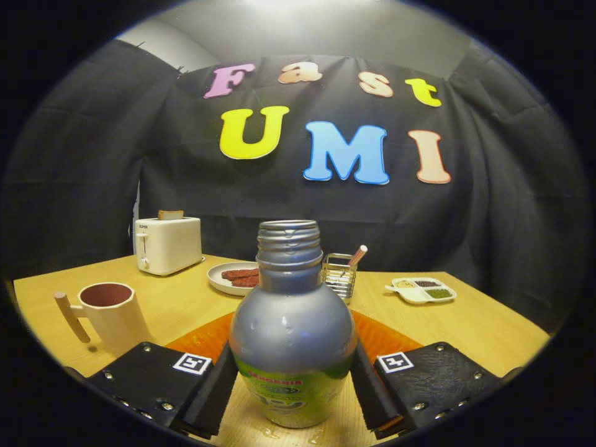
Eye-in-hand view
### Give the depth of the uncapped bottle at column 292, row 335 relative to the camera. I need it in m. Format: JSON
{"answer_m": 0.073}

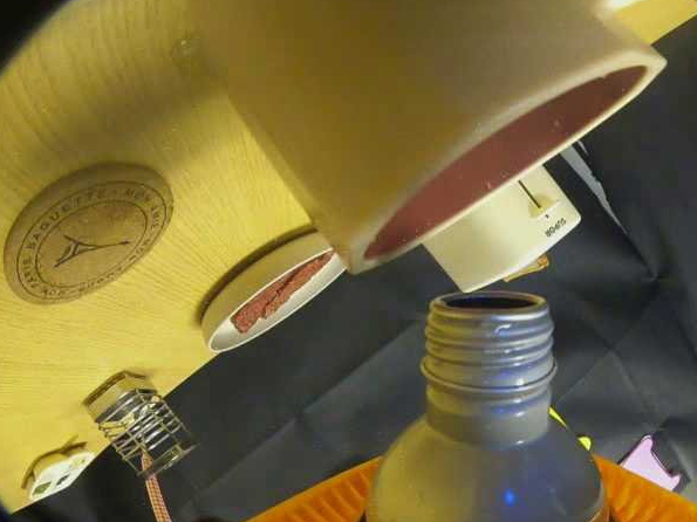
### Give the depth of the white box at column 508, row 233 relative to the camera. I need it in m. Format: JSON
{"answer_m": 0.379}

